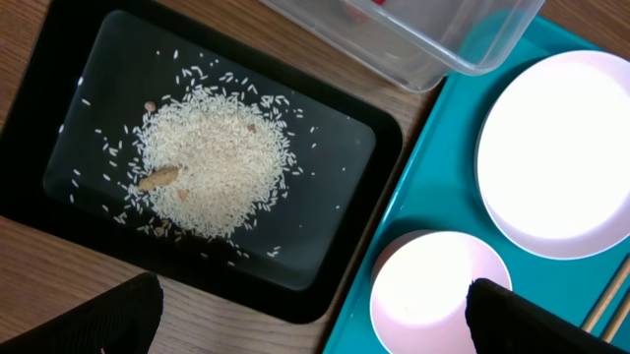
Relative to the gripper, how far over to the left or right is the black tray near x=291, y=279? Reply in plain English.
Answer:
0.9 inches to the left or so.
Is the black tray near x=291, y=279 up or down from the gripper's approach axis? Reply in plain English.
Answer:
It's down.
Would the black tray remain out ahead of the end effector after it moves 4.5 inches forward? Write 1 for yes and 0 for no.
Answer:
1
